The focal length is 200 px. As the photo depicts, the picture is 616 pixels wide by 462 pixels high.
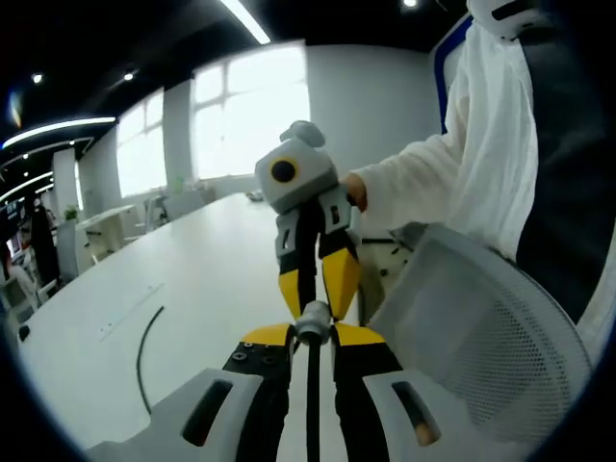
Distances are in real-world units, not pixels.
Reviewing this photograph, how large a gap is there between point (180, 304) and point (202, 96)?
9.528 feet

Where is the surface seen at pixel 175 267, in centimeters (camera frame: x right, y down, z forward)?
(-47.5, 12.3, 59.6)

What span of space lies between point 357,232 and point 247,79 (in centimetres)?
278.0

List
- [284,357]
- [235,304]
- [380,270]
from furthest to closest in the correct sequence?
[380,270] > [235,304] > [284,357]

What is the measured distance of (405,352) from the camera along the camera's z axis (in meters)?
0.234

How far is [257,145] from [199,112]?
108.4 centimetres

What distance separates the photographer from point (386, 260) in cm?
208.4

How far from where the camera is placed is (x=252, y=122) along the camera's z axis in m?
2.186

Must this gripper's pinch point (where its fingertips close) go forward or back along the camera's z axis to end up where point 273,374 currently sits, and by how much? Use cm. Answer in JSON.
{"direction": "back", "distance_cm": 5.5}

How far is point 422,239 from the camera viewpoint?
0.839 ft

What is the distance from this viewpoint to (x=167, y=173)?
247.5 centimetres

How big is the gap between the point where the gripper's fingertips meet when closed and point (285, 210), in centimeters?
13.6

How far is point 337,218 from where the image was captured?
179mm

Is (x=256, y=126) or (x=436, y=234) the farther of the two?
(x=256, y=126)

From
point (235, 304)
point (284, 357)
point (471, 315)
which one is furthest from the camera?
point (235, 304)

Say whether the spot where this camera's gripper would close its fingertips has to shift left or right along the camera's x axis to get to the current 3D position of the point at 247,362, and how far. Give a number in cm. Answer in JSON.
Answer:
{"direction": "left", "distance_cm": 2.8}

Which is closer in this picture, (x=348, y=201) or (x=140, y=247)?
(x=348, y=201)

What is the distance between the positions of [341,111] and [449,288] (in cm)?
231.2

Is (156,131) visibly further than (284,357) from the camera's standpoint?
Yes

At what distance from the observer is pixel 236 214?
48.26 inches

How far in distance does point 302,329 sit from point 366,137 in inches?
92.70

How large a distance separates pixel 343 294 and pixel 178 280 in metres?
0.589

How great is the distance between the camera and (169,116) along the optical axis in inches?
84.87

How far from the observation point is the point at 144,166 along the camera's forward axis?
2.473 metres

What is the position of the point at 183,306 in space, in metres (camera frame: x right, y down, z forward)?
(-0.318, 0.186, 0.413)

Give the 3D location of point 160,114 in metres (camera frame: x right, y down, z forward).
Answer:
(-2.368, -1.860, 2.138)

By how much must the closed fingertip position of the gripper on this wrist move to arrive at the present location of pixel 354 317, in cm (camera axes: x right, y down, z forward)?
(8.7, 11.6, 27.1)
